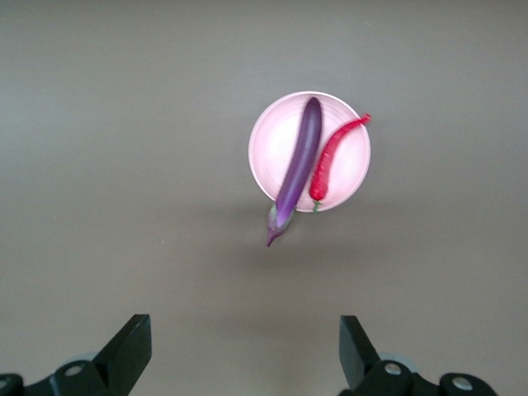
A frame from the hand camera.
**What is the separation between the fingertips and the round pale pink plate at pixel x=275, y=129?
A. 77 cm B. 42 cm**
B

**What is the separation between the fingertips and the red chili pepper?
A. 40 cm B. 111 cm C. 66 cm**
A

**What is the separation between the fingertips and the long glossy purple eggplant?
A. 38 cm B. 60 cm C. 24 cm D. 15 cm**
A

